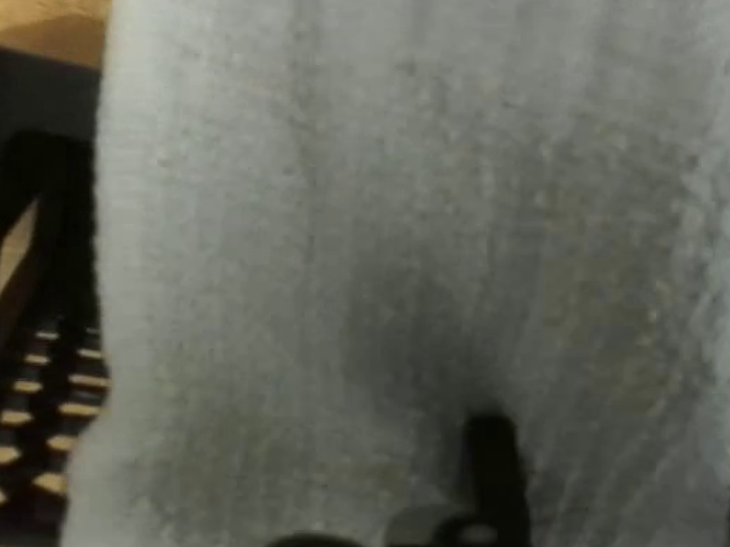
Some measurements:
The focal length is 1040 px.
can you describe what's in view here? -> a pale greyish, ribbed piece of fabric fills most of the view, with some yellowish-brown patches on it. dark parts, probably the gripper's, poke in at the bottom. along the left there's a dark area with rows of small light patches, and a bit of tan surface shows in the top left corner.
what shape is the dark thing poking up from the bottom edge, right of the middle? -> it's a narrow upright bar with a blunt, slightly rounded top.
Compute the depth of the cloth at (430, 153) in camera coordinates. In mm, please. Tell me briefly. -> Somewhere near 139 millimetres.
